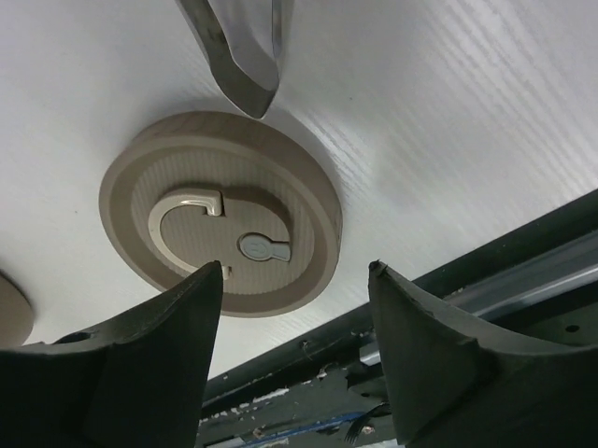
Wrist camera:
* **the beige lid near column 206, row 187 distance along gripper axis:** 1 inch
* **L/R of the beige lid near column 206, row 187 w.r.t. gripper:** left
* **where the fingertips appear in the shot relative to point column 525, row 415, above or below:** above
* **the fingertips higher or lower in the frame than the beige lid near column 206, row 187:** lower
